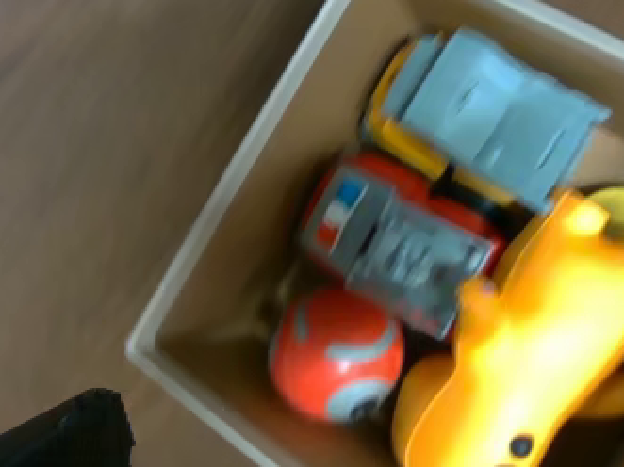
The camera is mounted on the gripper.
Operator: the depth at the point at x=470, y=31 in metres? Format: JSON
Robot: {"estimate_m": 0.239}
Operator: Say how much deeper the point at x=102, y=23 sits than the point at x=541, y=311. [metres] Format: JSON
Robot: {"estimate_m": 0.185}
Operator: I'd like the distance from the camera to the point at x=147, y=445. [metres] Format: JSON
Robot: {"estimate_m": 0.354}
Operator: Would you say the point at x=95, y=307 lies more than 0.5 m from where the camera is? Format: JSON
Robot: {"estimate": false}
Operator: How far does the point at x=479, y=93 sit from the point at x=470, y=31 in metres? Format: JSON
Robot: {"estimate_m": 0.028}
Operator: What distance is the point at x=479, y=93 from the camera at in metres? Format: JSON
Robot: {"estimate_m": 0.231}
